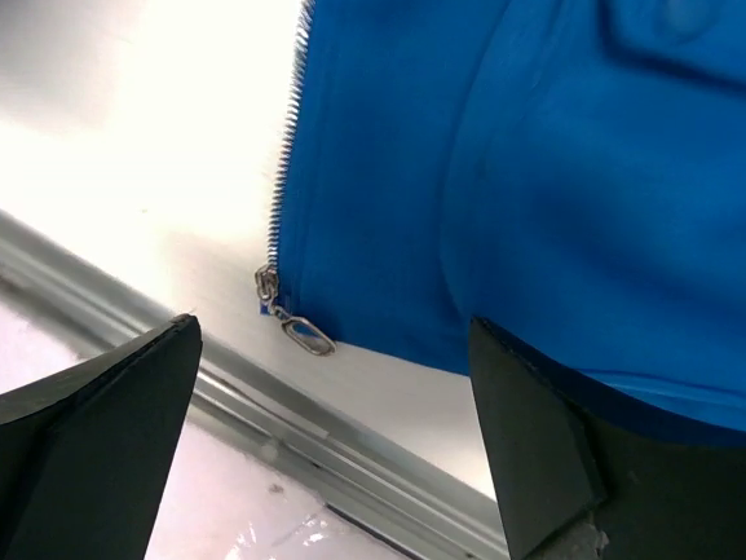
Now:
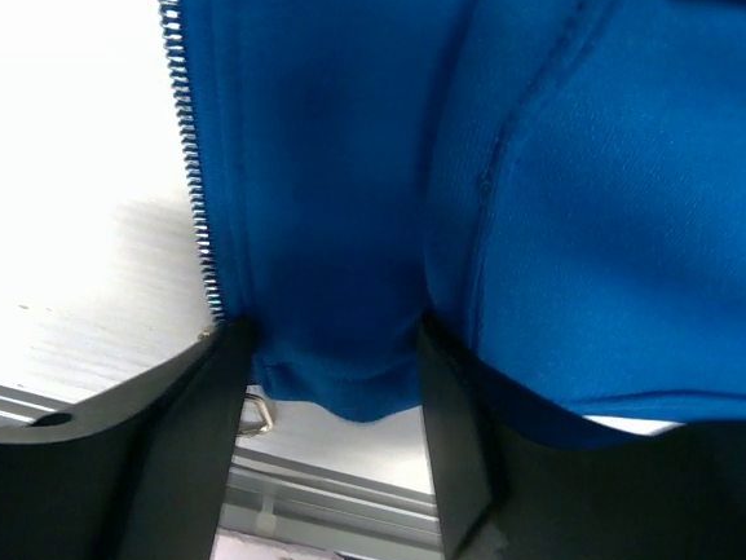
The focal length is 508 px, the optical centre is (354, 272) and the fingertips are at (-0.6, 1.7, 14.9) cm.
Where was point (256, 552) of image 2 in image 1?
[255, 474]
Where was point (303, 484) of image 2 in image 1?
[309, 436]
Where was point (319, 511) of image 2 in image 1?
[317, 462]
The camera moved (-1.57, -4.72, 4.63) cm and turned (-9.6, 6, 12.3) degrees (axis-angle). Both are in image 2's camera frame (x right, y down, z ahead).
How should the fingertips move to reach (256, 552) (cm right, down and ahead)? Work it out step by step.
In image 1: (255, 474)
Lens distortion: small
With the camera's turn undone = (255, 474) rotated by (9.6, -6, -12.3) degrees = (241, 406)
Shift in y = 406 - 552 = -146 px
Pixels from centre = 406 - 272 = 134 px
Depth = (focal length · move down - pixels from centre · move ahead) / shift = (508 · (-4.72) - 134 · 4.63) / (-146) = (-2397.76 - 620.42) / (-146) = -3018.18 / (-146) = 20.7 cm
Right of the camera = (x - centre x) · depth / focal length = (256 - 354) · 20.7 / 508 = -4.0 cm
Down from the camera = (y - centre y) · depth / focal length = (552 - 272) · 20.7 / 508 = 11.4 cm
From the fingertips = (right, down, depth) - fingertips = (-4.0, 11.4, 20.7) - (-0.6, 1.7, 14.9) = (-3.4, 9.7, 5.8) cm
Is that point where the fingertips would close? no
